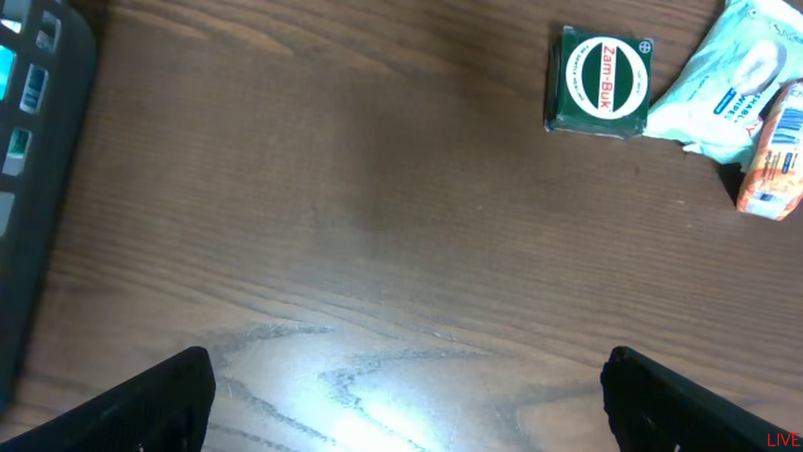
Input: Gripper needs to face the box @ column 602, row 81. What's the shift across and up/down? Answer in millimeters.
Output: 128 mm right, 41 mm up
